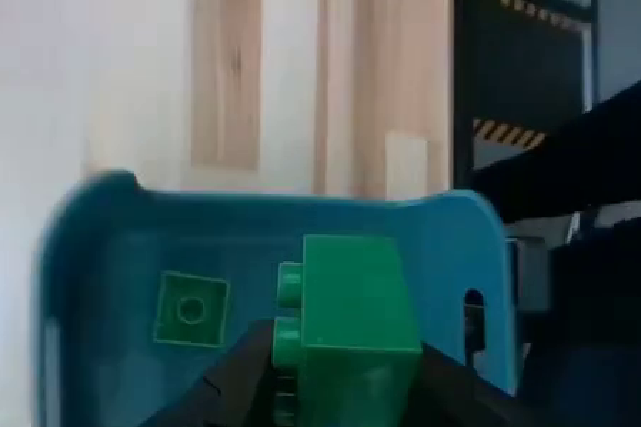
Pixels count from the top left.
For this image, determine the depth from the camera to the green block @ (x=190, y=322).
227 mm

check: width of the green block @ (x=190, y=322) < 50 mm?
Yep

